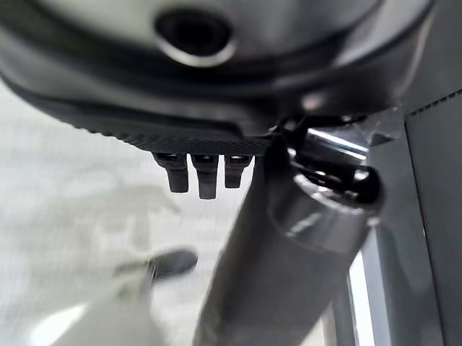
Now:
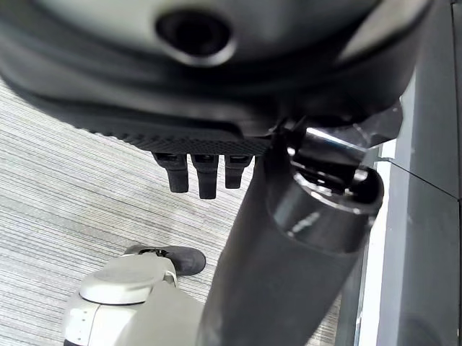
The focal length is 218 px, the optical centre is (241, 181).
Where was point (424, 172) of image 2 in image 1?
hidden
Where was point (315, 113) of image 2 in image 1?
on the gripper
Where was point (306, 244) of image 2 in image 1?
on the gripper
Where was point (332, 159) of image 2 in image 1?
on the gripper
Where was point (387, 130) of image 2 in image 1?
on the gripper
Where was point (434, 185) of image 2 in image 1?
hidden
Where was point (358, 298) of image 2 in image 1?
hidden
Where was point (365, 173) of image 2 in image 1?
on the gripper
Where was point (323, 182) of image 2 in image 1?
on the gripper
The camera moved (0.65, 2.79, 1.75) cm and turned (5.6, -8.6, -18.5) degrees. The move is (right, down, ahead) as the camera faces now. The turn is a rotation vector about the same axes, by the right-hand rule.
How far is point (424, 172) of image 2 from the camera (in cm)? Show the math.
Match in image 1: hidden, so can't triangulate
Estimated depth ≈ 64.8 cm
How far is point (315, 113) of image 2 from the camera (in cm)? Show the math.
Match in image 1: it moves with the camera, so can't triangulate
Estimated depth ≈ 6.4 cm
